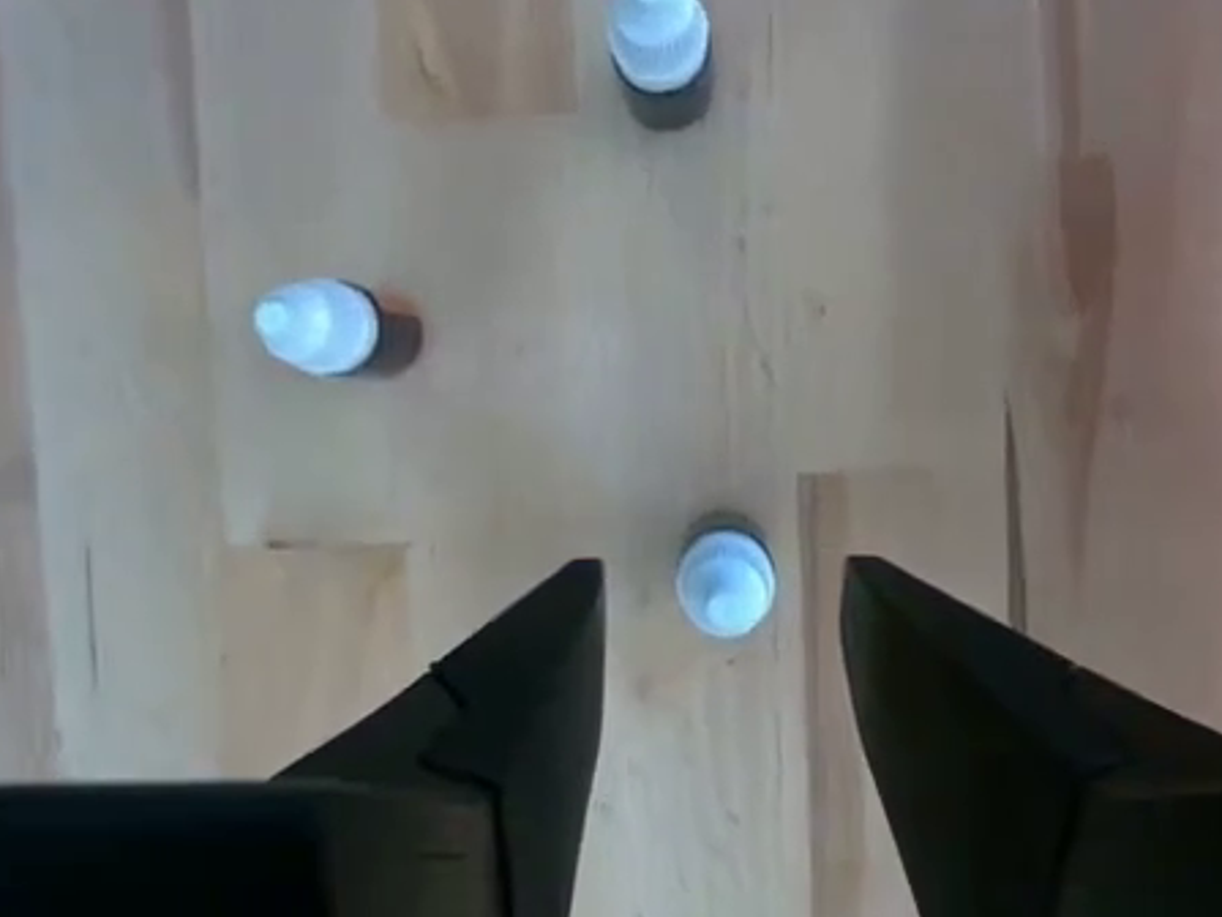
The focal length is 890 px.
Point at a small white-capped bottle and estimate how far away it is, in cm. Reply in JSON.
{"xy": [726, 579], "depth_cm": 15.1}
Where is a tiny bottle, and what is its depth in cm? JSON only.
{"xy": [658, 25], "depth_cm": 14.9}
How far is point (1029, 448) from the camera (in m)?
0.186
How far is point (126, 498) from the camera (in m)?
0.206
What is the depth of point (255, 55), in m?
0.197
